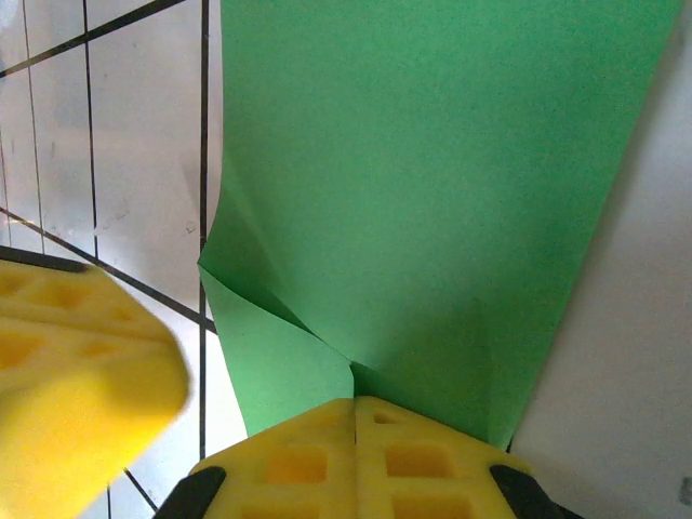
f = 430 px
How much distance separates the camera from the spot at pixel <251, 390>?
124 mm
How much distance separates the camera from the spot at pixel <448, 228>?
76 mm
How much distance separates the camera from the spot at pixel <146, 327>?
87 mm
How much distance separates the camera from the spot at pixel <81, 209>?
213 mm
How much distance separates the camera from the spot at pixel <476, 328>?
75 mm
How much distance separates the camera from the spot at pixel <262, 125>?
107 mm
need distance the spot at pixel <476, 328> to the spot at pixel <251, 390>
75 mm
